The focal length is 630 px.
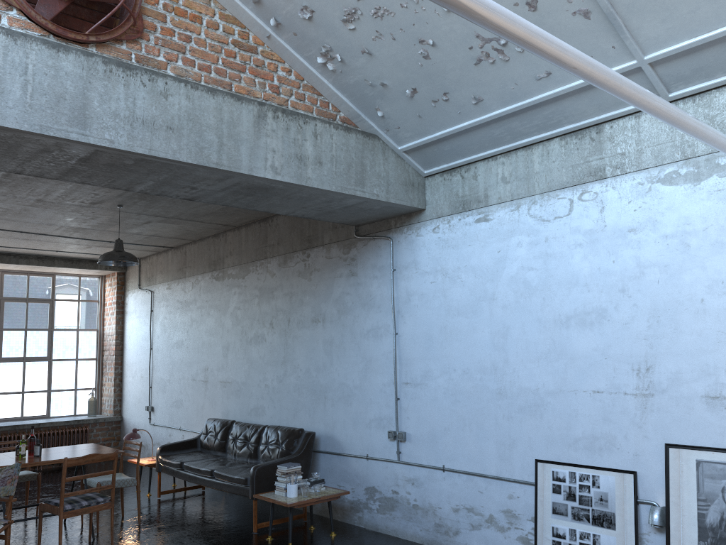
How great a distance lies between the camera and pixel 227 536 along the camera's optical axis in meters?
6.80

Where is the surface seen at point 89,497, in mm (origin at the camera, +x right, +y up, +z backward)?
(-2818, -2321, -6484)

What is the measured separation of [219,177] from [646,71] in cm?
343

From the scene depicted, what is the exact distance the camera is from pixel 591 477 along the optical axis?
5.05 m

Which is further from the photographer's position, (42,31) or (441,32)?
(441,32)

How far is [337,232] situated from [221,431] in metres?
3.34

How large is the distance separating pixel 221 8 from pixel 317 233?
327 cm

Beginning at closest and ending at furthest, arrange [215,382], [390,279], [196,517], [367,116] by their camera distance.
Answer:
1. [367,116]
2. [390,279]
3. [196,517]
4. [215,382]

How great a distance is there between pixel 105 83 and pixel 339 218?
306 centimetres

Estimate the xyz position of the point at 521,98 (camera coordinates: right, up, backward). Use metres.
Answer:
(1.33, 1.46, -5.27)

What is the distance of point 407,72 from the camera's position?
5407 mm

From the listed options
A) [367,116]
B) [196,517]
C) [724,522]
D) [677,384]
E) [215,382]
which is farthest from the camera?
[215,382]

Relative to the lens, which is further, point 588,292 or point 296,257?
point 296,257

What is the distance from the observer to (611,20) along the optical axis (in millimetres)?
4323

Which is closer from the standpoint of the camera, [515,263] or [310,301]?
[515,263]

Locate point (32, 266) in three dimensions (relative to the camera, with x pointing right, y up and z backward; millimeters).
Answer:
(-6162, 113, -11739)

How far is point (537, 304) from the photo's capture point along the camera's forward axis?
5552 millimetres

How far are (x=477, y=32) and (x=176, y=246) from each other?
7.68 meters

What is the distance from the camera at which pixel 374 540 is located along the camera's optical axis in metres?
6.54

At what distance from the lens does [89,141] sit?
438 centimetres

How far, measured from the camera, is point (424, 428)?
646 cm

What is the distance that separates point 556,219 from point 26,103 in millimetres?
4171

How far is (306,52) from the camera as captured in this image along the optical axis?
220 inches
